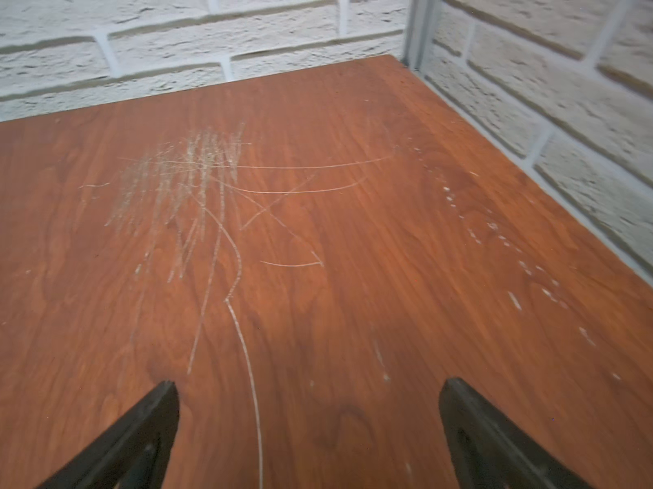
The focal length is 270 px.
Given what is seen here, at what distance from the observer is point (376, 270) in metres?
0.187

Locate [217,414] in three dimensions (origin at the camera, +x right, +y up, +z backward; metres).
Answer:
(-0.056, -0.080, -0.137)

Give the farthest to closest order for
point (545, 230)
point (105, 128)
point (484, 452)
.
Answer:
point (105, 128)
point (545, 230)
point (484, 452)

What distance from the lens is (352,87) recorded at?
349mm

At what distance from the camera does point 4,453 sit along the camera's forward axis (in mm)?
127

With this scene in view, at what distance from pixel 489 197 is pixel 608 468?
0.161 metres

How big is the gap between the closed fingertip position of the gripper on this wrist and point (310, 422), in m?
0.051

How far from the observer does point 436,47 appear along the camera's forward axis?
38.8 cm

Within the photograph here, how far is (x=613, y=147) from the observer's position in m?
0.232

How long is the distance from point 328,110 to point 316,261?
0.201 meters

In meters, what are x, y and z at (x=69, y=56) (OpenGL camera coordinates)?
(-0.318, 0.217, -0.318)

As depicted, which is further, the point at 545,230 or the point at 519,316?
the point at 545,230

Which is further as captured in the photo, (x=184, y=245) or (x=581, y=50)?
(x=581, y=50)

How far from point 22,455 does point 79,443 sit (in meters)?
0.027

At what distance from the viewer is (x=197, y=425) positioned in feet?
0.441

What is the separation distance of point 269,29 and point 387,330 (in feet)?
1.292

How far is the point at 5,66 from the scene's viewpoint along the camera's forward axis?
30.4cm

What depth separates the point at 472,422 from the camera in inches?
3.00

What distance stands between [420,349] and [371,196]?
0.118m

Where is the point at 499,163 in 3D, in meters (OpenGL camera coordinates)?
(0.152, 0.068, -0.251)

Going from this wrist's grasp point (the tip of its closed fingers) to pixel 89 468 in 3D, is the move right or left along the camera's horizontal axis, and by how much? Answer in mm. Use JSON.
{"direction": "left", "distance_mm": 52}

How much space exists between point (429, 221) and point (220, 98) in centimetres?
29.5

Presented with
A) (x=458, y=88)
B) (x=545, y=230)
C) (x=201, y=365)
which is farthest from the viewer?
(x=458, y=88)

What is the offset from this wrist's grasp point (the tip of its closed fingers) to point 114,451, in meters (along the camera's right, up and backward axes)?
(-0.050, -0.001, 0.028)

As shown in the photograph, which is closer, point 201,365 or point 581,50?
point 201,365

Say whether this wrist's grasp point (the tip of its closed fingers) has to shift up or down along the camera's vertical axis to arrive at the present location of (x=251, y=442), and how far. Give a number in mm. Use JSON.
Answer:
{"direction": "down", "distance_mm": 39}

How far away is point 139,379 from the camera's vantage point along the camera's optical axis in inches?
5.78
